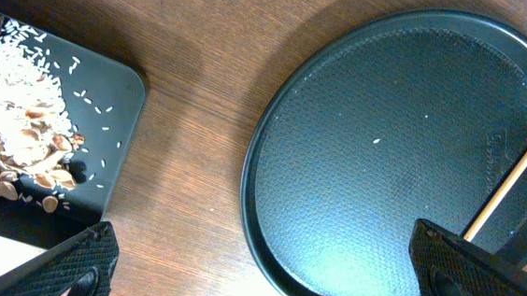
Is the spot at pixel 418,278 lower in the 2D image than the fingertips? yes
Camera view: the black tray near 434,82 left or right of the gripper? right
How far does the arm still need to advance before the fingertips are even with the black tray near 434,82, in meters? 0.230
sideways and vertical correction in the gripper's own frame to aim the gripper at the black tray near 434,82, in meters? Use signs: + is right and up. [0.173, -0.020]
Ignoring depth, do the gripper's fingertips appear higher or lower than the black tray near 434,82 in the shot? lower
